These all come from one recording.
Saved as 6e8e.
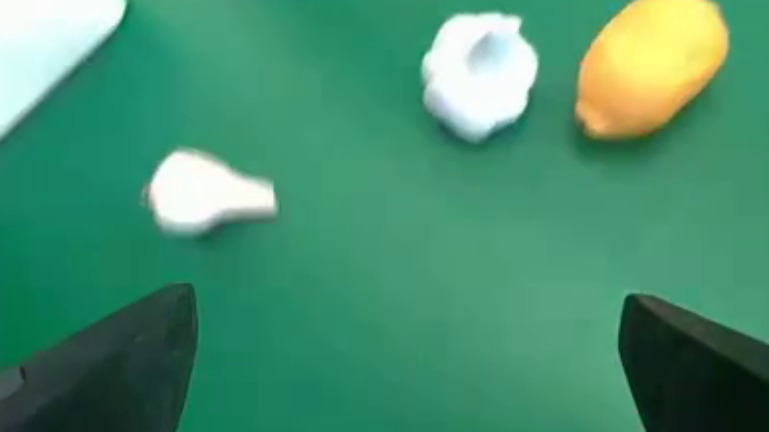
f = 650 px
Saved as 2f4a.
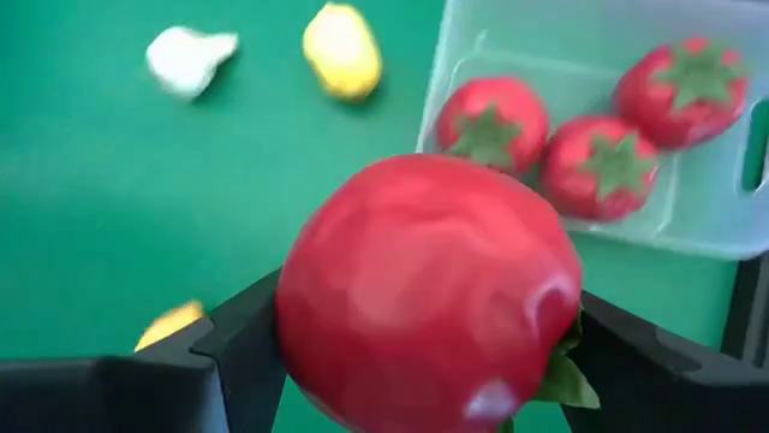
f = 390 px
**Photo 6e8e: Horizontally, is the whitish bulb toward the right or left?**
Left.

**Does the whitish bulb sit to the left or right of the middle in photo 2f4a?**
Left.

